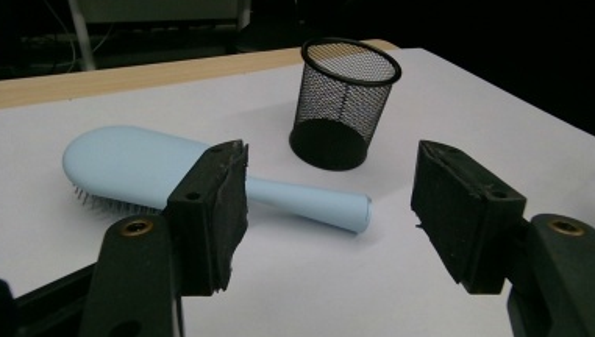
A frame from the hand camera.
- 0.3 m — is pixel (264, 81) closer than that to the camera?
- No
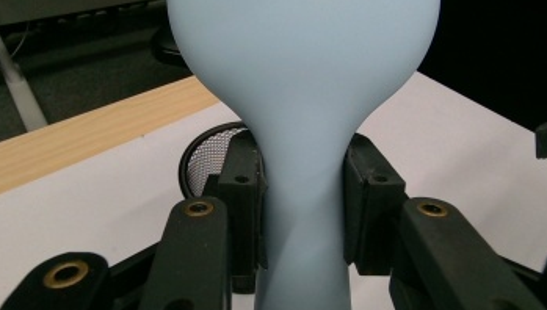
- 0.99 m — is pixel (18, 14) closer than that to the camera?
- No
